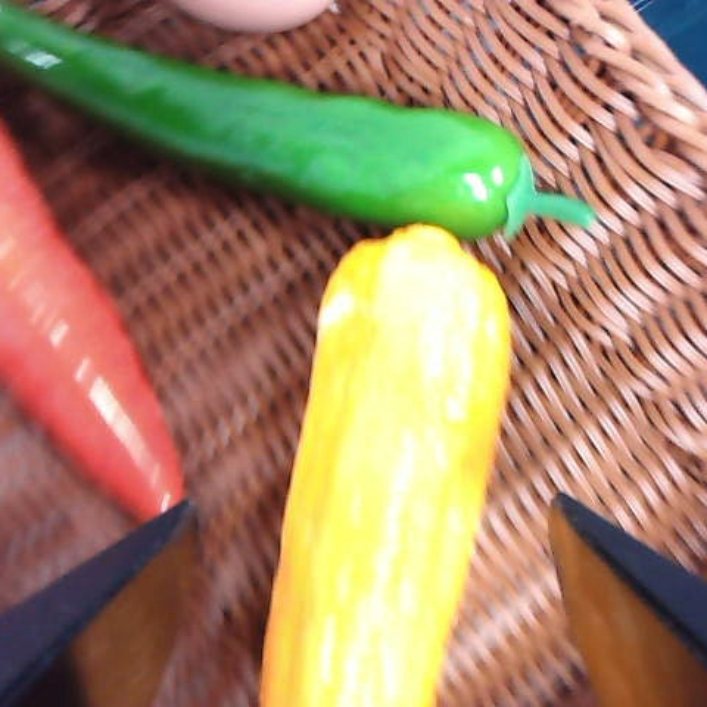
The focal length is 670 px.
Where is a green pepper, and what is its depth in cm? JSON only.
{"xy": [307, 139], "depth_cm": 17.5}
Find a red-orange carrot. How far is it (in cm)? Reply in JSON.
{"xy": [27, 296], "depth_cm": 16.4}
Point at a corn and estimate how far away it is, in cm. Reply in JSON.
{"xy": [395, 472], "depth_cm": 14.4}
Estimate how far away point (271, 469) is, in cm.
19.5
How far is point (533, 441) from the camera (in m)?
0.195
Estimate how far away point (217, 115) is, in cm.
17.8
